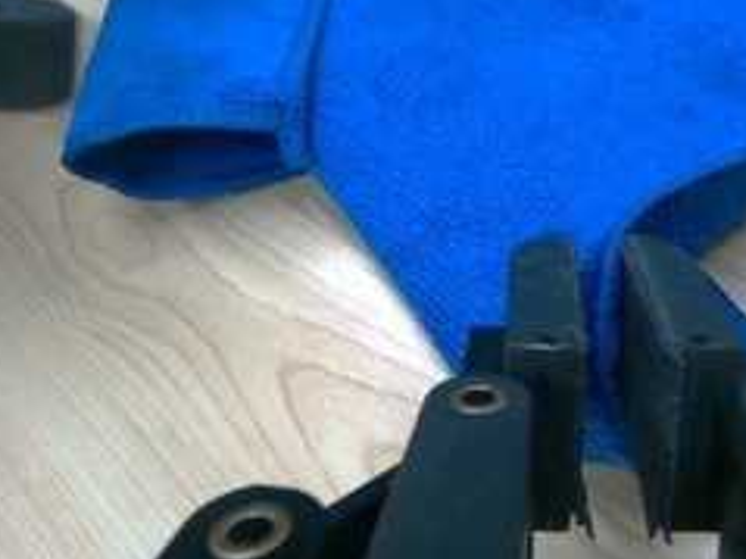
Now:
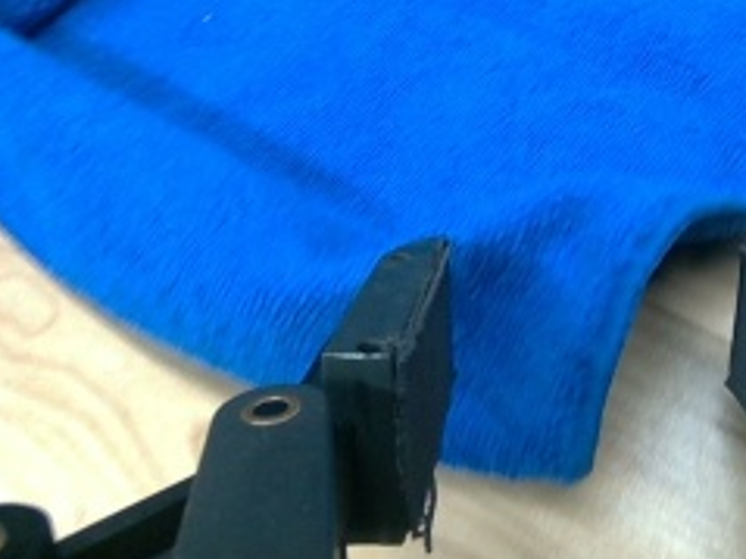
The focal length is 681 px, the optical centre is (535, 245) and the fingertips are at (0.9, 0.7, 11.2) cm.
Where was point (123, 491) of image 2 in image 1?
[210, 416]
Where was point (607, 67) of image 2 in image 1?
[692, 77]
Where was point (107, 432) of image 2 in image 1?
[197, 362]
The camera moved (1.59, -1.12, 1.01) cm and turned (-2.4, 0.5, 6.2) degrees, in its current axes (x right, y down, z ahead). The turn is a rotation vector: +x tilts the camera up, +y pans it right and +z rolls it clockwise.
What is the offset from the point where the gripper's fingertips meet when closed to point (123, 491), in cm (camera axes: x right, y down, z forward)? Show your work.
Match in image 1: (210, 416)
Lens distortion: small
Without the rotation = (210, 416) rotated by (2.4, -0.5, -6.2) degrees = (225, 421)
Shift in x = 225 - 123 = 102 px
Pixels from centre = 225 - 535 = -310 px
Depth = (focal length * move right - pixels from centre * move ahead) / shift = (681 * 1.59 - (-310) * 1.01) / 102 = (1082.79 - (-313.1)) / 102 = 1395.89 / 102 = 13.7 cm
Right of the camera = (x - centre x) * depth / focal length = (123 - 535) * 13.7 / 681 = -8.3 cm
Down from the camera = (y - centre y) * depth / focal length = (491 - 245) * 13.7 / 681 = 4.9 cm
Offset = (right, down, depth) - fingertips = (-8.3, 4.9, 13.7) - (0.9, 0.7, 11.2) = (-9.2, 4.2, 2.5) cm
If I closed now, would that point be between the fingertips? no
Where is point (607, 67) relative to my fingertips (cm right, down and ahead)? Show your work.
Match in image 1: (692, 77)
Lens distortion: small
Without the rotation = (692, 77) rotated by (2.4, -0.5, -6.2) degrees = (667, 31)
Shift in x = 667 - 607 = 60 px
Pixels from centre = 667 - 535 = 132 px
Depth = (focal length * move right - pixels from centre * move ahead) / shift = (681 * 1.59 - 132 * 1.01) / 60 = (1082.79 - 133.32) / 60 = 949.47 / 60 = 15.8 cm
Right of the camera = (x - centre x) * depth / focal length = (607 - 535) * 15.8 / 681 = 1.7 cm
Down from the camera = (y - centre y) * depth / focal length = (67 - 245) * 15.8 / 681 = -4.1 cm
Offset = (right, down, depth) - fingertips = (1.7, -4.1, 15.8) - (0.9, 0.7, 11.2) = (0.8, -4.8, 4.6) cm
If I closed now, would that point be between the fingertips? no
